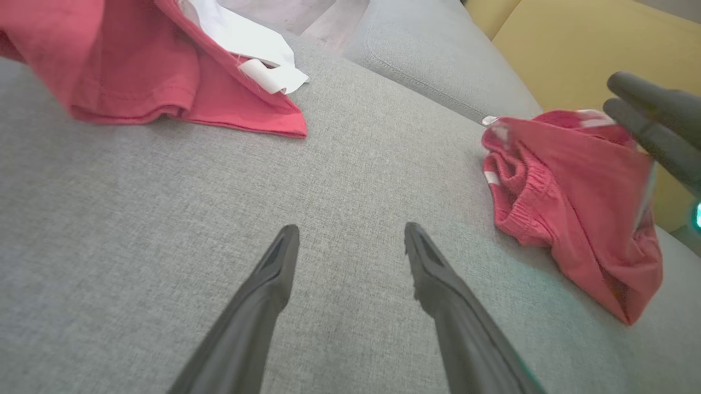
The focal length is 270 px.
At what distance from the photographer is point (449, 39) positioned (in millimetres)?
693

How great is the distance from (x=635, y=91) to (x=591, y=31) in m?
0.93

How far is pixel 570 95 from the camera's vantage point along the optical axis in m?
0.72

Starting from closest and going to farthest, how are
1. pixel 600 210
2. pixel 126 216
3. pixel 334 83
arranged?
pixel 126 216, pixel 600 210, pixel 334 83

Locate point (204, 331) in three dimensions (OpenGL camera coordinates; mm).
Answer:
(-64, -54, -116)

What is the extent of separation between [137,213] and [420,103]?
1.055ft

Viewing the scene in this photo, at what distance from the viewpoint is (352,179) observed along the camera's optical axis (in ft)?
0.64

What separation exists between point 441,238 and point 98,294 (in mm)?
192

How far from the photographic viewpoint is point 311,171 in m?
0.19

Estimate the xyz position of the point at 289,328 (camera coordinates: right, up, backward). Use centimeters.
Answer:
(-2.9, -5.7, -12.8)

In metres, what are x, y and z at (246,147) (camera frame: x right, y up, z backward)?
(-0.069, 0.041, -0.179)

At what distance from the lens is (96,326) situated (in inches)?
4.09

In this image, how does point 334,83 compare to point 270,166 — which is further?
point 334,83

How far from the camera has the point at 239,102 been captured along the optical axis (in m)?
0.19

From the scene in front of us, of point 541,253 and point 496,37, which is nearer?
point 541,253

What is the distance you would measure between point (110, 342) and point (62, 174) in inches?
3.59

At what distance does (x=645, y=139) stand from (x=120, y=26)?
1.065 ft

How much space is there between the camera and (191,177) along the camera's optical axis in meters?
0.15

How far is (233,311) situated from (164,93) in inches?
6.08

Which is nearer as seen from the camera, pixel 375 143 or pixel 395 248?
pixel 395 248

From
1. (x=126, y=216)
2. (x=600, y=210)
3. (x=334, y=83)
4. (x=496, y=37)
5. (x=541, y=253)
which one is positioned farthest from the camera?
(x=496, y=37)

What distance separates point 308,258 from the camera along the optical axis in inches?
5.88

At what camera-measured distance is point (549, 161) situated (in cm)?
20.6
